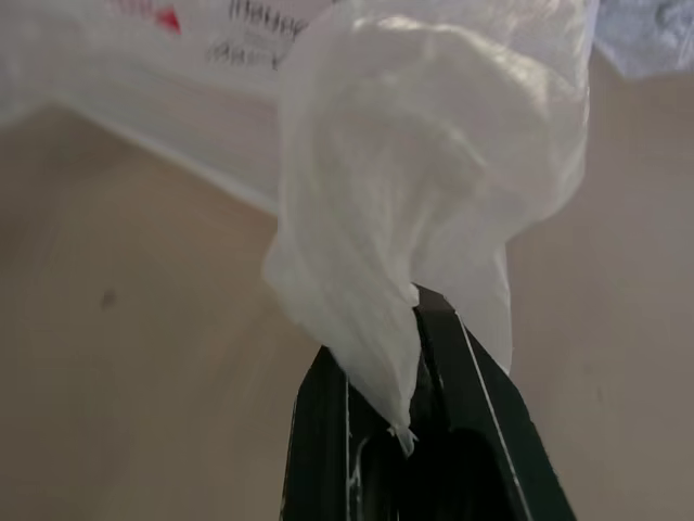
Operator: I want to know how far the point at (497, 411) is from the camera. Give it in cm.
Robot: roughly 5.8 cm
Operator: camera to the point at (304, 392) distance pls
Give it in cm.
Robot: roughly 6.2 cm
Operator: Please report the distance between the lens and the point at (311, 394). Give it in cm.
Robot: roughly 6.1 cm
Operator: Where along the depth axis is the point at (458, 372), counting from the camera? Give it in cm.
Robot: roughly 6.2 cm
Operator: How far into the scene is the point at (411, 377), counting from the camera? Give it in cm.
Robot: roughly 6.2 cm
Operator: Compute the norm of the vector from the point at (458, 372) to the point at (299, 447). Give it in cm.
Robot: roughly 2.5 cm
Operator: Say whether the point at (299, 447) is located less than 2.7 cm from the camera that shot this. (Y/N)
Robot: N
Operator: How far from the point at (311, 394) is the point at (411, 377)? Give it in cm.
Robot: roughly 1.5 cm
